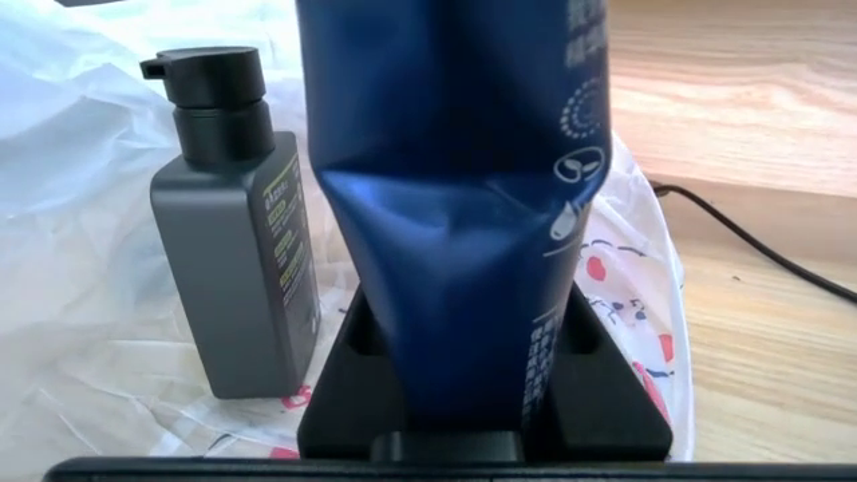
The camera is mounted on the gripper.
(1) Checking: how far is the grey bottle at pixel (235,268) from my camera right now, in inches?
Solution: About 5.8 inches from the camera.
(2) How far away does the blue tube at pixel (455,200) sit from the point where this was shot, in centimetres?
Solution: 5.2 centimetres, roughly.
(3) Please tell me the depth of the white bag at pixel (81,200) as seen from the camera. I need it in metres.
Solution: 0.196 metres from the camera.
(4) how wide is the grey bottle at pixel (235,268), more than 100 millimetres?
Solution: no
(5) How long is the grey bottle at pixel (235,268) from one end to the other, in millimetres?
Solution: It measures roughly 132 millimetres.
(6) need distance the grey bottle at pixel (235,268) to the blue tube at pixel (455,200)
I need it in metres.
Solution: About 0.117 metres, straight-line.
